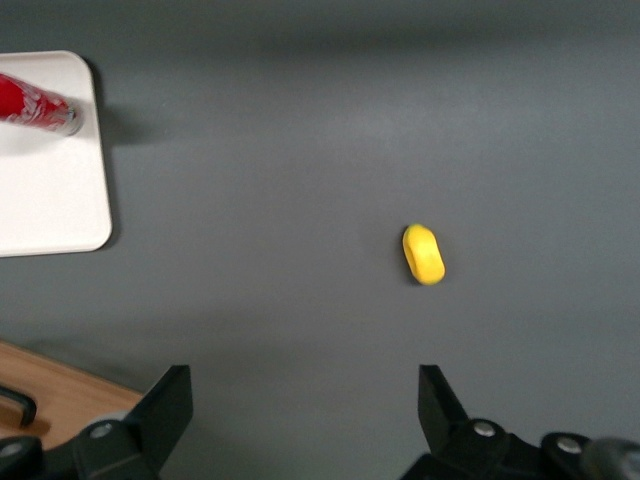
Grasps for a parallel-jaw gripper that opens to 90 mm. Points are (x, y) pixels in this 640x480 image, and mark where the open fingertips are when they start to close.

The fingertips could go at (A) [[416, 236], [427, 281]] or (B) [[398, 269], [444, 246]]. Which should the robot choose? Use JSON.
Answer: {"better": "B", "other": "finger_hits_object"}

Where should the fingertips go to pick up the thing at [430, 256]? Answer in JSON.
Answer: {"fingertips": [[399, 260], [440, 247]]}

